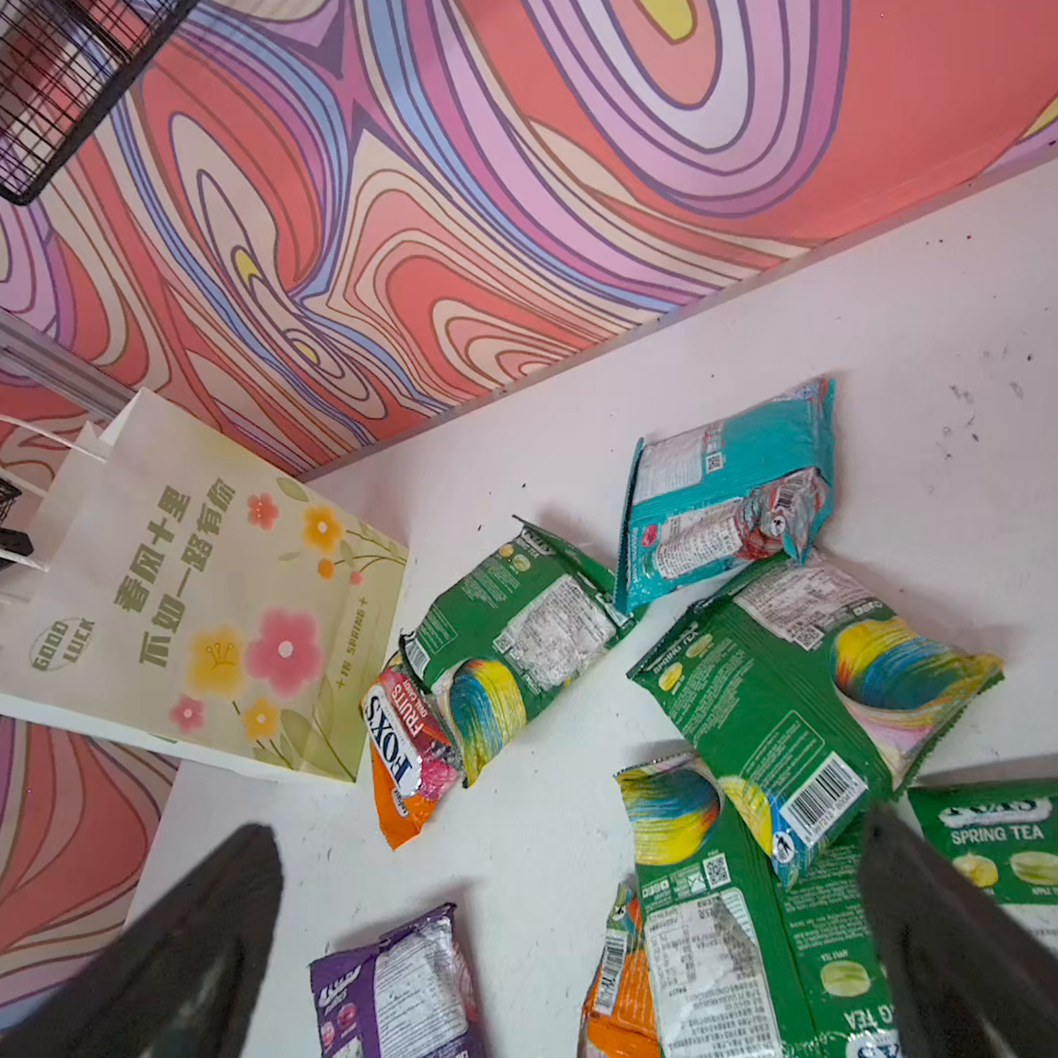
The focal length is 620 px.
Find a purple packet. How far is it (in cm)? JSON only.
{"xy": [395, 1002], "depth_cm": 37.4}
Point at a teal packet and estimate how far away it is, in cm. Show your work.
Location: (727, 487)
Edge pixels: (622, 524), (833, 462)
Size in pixels = √((833 - 622)² + (524 - 462)²) = 220 px
Real size ≈ 14.4 cm
Distance = focal length × real size / size in pixels = 620 × 14.4 / 220 = 40.6 cm
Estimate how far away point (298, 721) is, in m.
0.492
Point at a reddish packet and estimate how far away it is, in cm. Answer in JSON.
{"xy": [414, 752], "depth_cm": 46.0}
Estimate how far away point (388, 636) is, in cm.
58.3
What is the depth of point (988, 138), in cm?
44.0
